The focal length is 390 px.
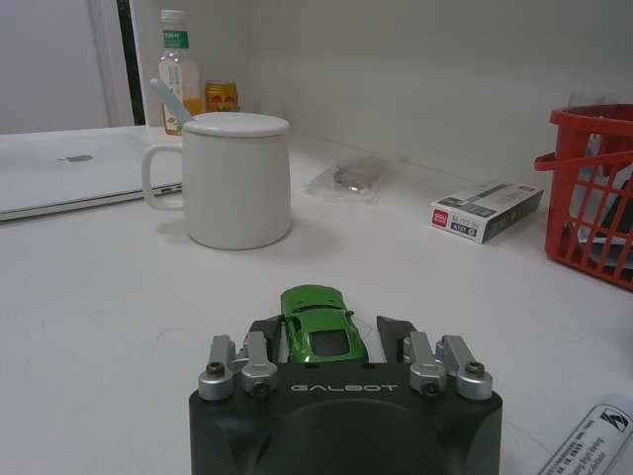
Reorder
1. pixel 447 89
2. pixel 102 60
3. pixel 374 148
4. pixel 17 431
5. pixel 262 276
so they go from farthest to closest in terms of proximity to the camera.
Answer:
pixel 102 60
pixel 374 148
pixel 447 89
pixel 262 276
pixel 17 431

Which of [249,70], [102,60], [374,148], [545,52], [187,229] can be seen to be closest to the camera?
[187,229]

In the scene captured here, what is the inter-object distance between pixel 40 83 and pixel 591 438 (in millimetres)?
2415

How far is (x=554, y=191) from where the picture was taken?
0.300m

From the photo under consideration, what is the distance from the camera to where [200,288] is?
0.261m

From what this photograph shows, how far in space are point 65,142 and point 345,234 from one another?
1.660 ft

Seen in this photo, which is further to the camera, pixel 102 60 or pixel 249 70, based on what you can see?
pixel 102 60

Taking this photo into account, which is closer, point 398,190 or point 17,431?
point 17,431

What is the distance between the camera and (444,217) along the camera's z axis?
36.3 cm

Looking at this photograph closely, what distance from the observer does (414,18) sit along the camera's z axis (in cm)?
52.9

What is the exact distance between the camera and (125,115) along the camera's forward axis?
2169 millimetres

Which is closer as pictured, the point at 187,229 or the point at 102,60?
the point at 187,229

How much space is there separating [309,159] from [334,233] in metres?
0.277

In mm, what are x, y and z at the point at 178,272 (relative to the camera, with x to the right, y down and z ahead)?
(-95, 23, 277)

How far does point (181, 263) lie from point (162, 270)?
1.5cm

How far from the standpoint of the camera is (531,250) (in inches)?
13.16

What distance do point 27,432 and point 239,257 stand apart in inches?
6.68

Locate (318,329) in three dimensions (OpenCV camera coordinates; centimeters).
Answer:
(0.4, 4.3, 19.0)

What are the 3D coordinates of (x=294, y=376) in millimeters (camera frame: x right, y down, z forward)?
(-6, 46, 130)

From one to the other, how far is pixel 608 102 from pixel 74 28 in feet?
7.449

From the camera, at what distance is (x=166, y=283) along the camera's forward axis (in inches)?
10.40

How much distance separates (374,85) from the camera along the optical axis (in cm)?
61.2

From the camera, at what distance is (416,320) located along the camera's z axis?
9.42 inches
